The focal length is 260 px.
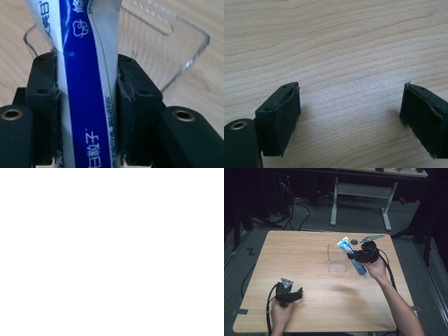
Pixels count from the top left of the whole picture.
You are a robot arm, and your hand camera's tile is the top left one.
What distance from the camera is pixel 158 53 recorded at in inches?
9.73

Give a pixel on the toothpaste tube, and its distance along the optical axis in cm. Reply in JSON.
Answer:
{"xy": [80, 12], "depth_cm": 7.5}

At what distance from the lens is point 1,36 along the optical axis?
32.8cm

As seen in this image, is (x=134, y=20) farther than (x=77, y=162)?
Yes

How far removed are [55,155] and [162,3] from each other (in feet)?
1.060

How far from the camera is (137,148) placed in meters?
0.083

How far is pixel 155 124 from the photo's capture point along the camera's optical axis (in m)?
0.080

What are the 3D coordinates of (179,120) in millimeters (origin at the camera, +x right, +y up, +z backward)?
(18, -10, -75)

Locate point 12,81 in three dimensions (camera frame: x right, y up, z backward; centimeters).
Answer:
(-11.9, 0.2, -29.6)

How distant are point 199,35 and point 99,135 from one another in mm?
135

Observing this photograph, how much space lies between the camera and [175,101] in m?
0.292

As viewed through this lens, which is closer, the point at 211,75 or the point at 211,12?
the point at 211,75

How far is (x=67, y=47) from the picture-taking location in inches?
3.02

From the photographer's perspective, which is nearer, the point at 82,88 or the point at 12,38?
the point at 82,88

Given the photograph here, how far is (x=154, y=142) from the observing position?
0.079 meters

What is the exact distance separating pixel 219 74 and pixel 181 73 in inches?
5.68

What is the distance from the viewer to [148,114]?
0.258ft

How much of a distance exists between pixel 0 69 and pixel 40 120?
0.848ft
